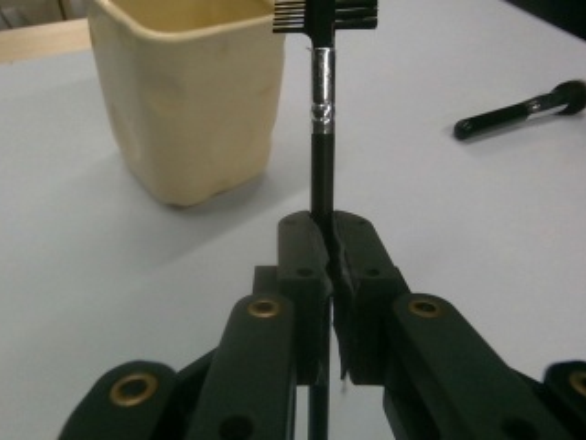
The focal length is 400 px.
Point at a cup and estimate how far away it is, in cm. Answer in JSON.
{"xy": [187, 52], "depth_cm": 16.3}
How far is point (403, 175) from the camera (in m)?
0.291
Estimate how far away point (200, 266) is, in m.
0.219
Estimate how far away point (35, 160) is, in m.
0.252
